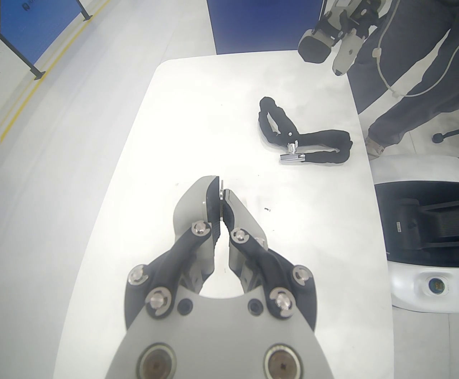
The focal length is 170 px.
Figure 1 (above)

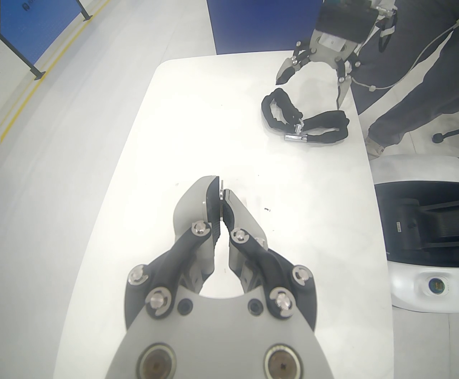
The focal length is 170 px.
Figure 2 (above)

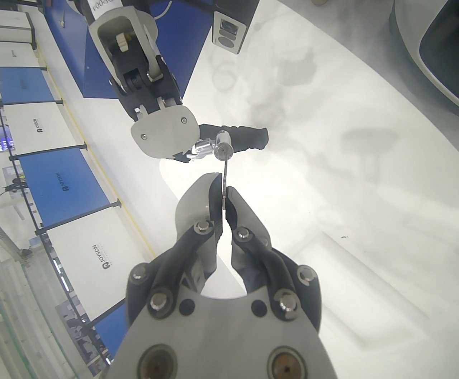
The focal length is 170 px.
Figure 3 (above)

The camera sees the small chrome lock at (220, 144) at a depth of 0.6 feet.
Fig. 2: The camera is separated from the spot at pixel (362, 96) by 2.7 feet.
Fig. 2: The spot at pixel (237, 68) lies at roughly 1.7 feet from the camera.
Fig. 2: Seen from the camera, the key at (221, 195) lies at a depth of 0.4 feet.
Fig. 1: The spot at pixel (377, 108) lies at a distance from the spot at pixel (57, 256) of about 8.2 feet.
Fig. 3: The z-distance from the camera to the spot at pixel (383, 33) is 1.9 feet.
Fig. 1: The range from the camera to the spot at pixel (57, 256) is 3.6 feet.
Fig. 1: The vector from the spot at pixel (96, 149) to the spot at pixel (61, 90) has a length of 4.2 feet.
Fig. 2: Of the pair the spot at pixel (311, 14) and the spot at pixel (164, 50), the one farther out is the spot at pixel (164, 50).
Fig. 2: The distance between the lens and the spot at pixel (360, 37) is 0.6 feet.
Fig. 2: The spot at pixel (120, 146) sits 4.5 feet from the camera.
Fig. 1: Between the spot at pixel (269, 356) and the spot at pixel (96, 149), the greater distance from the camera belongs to the spot at pixel (96, 149).
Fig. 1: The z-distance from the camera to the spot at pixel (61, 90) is 6.1 feet.
